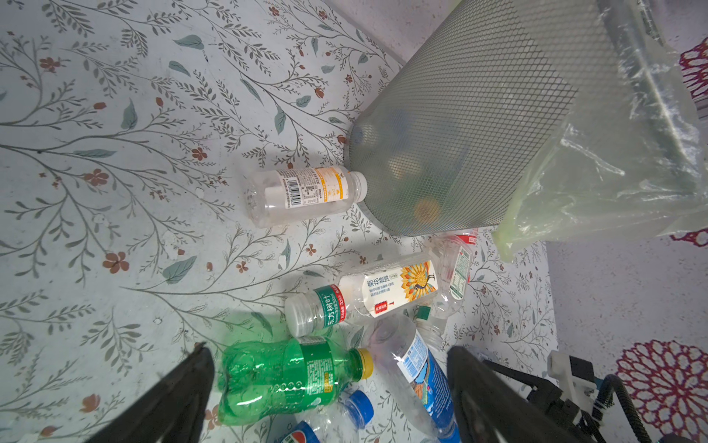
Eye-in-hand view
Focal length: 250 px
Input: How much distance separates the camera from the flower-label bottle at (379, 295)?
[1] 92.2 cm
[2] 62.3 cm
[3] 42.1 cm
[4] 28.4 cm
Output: [4]
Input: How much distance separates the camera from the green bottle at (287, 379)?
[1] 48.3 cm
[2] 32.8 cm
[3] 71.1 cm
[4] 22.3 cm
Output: [4]
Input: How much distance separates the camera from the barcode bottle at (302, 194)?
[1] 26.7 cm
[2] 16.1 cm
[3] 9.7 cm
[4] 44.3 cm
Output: [1]
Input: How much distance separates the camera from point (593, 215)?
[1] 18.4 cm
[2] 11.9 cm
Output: [1]
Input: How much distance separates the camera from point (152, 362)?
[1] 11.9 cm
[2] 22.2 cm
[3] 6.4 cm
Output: [2]
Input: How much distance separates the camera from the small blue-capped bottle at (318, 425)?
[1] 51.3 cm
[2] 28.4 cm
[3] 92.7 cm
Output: [2]
